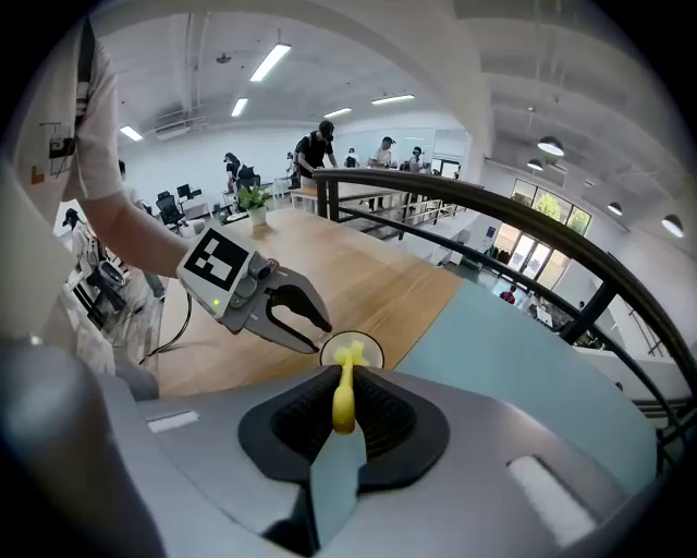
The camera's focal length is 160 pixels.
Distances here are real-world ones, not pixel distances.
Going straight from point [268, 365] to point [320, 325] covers 14.1 centimetres.
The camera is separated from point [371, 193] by 147.3 centimetres.
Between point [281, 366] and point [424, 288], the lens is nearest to point [281, 366].
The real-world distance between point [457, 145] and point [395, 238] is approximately 428.6 centimetres.
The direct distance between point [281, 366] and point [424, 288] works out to 39.9 centimetres.
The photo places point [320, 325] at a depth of 23.3 centimetres.
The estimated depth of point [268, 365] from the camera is 26.6 centimetres.
